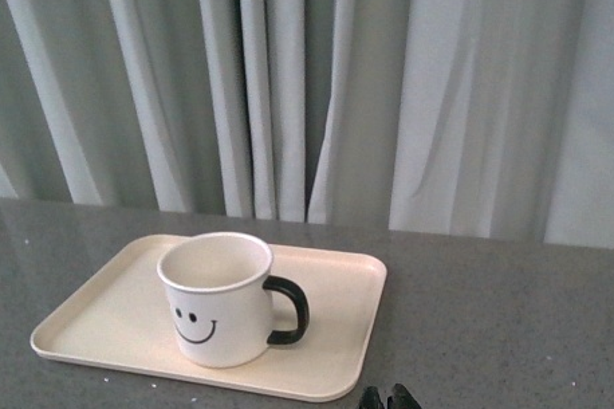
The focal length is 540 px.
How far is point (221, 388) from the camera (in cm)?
44.6
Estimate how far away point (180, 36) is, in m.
0.630
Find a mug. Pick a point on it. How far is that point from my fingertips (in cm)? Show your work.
Where the fingertips would meet: pixel (384, 401), depth ≈ 10.0 cm
Mug: pixel (236, 329), depth ≈ 43.7 cm
Ahead = object depth - fingertip depth = 43.7 - 10.0 = 33.7 cm
Right of the fingertips ≈ -9.4 cm
Down from the fingertips ≈ 1.7 cm
Total distance = sqrt(ahead^2 + right^2 + down^2) = sqrt(33.7^2 + (-9.4)^2 + 1.7^2) = 35.0 cm
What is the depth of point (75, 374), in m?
0.463
